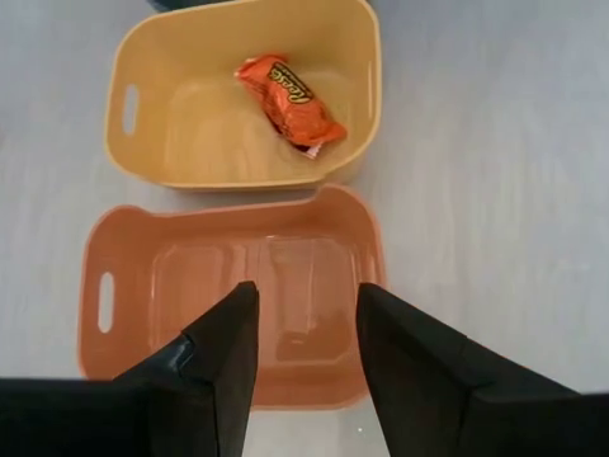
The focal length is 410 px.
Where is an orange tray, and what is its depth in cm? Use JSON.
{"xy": [300, 246], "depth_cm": 25.1}
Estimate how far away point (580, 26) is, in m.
0.246
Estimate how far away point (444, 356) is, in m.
0.066
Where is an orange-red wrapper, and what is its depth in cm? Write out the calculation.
Pixel: (297, 112)
Edge pixels: (251, 60), (323, 144)
Span in pixels = √((323 − 251)² + (144 − 60)²) = 111 px
Physical span ≈ 7.1 cm
Depth = focal length × physical span / span in pixels = 410 × 7.1 / 111 = 26.2 cm
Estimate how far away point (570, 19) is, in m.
0.248
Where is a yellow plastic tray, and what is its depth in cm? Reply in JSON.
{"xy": [193, 137], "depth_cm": 28.6}
